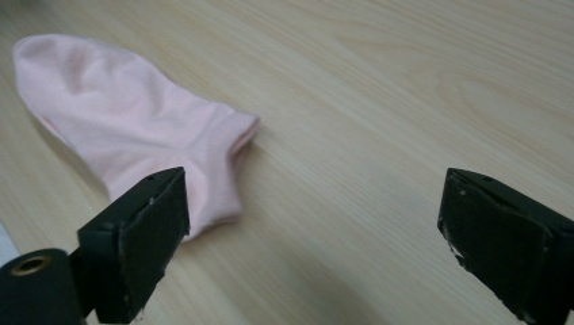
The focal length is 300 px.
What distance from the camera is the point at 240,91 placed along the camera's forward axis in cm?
20.6

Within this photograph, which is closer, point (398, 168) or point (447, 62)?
point (398, 168)

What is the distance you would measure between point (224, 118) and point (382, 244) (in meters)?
0.119

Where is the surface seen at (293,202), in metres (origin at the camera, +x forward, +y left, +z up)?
(0.166, -0.004, -0.023)

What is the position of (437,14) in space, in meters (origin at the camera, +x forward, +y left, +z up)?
(0.228, -0.118, 0.116)

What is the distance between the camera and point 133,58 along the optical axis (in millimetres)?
215

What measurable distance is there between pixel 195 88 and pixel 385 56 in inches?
5.45

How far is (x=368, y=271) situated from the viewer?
0.147 meters

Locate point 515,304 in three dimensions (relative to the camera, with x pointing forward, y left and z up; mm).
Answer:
(67, -52, -33)

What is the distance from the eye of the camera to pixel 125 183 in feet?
0.565

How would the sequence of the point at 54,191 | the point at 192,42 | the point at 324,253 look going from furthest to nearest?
the point at 192,42 → the point at 54,191 → the point at 324,253

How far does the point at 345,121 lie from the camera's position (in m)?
0.188

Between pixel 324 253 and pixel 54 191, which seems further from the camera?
pixel 54 191

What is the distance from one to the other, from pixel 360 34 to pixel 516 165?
5.39 inches

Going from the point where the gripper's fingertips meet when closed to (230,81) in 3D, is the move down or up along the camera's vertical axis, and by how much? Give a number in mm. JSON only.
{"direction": "up", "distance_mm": 64}

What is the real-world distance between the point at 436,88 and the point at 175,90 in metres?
0.178

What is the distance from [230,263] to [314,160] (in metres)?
0.075

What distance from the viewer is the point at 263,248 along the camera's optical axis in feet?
0.511

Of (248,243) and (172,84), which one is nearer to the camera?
(248,243)

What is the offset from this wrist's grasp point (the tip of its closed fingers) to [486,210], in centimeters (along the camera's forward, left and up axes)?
(-3.9, -4.1, -0.6)

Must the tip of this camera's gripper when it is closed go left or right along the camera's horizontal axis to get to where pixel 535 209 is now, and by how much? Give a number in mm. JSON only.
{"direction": "right", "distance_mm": 47}

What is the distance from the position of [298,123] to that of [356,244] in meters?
0.082

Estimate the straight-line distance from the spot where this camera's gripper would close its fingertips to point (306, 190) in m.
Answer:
0.057

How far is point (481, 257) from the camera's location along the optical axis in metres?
0.076

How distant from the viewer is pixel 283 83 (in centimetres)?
20.6

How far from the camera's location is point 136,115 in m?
0.196

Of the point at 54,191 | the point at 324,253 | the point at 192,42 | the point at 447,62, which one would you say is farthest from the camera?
the point at 192,42
